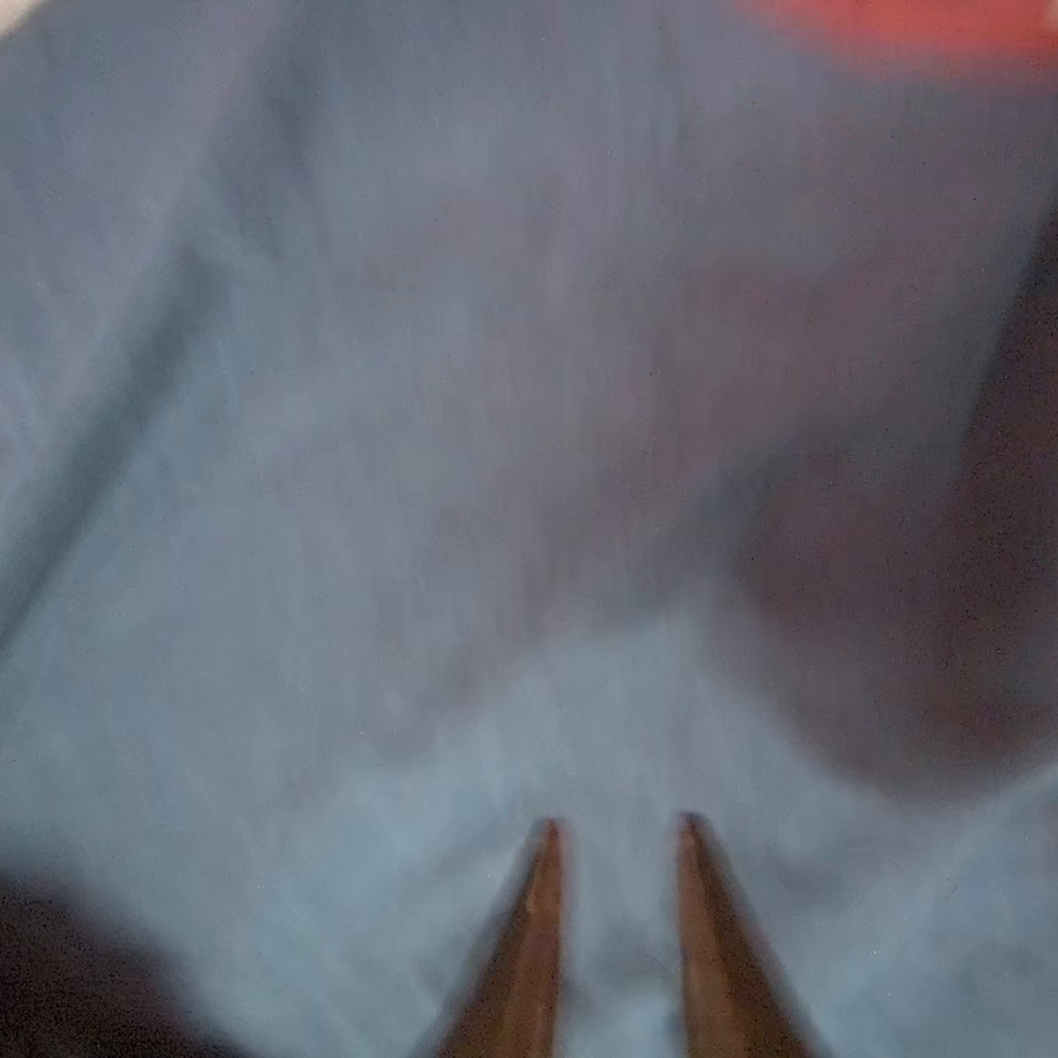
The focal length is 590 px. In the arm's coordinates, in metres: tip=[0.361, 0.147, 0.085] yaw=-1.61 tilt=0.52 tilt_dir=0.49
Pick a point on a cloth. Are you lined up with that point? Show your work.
Cloth: at (449, 420)
Spot straight below the gripper: (677, 705)
Gap right in the image ≈ -0.067 m
Gap up in the image ≈ 0.074 m
Image right, in the arm's axes = (cos(yaw), sin(yaw)) = (cos(-1.61), sin(-1.61)) = (-0.039, -0.999)
Image up, in the arm's axes = (-sin(yaw), cos(yaw)) = (0.999, -0.039)
Move = gap right · image right + gap up · image up = -0.067 · (-0.039, -0.999) + 0.074 · (0.999, -0.039) = (0.077, 0.064) m
Target = tip + move = (0.361, 0.147) + (0.077, 0.064) = (0.438, 0.211) m
Distance to move = √(0.077² + 0.064²) = 0.100 m
Lined up (within 0.02 m)? 0.100 ≥ 0.02, so no
